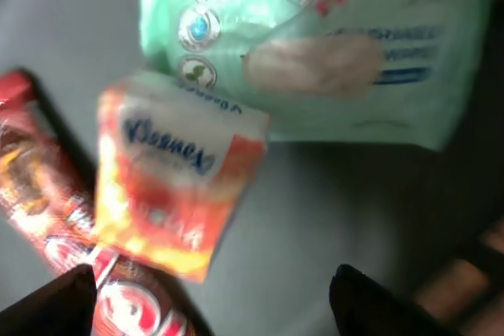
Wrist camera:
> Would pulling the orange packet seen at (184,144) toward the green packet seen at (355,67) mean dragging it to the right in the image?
yes
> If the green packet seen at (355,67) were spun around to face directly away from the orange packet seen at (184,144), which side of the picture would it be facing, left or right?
right
